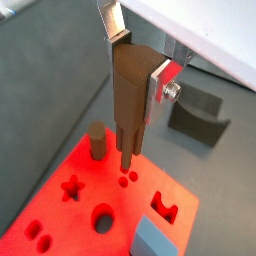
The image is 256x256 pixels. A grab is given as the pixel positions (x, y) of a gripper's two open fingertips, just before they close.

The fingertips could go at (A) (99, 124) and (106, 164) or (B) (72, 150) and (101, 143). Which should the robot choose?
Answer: A

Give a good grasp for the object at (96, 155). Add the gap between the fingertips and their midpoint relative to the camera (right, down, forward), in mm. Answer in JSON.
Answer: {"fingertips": [[84, 147], [112, 140]], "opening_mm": 53, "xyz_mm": [-49, 20, 290]}

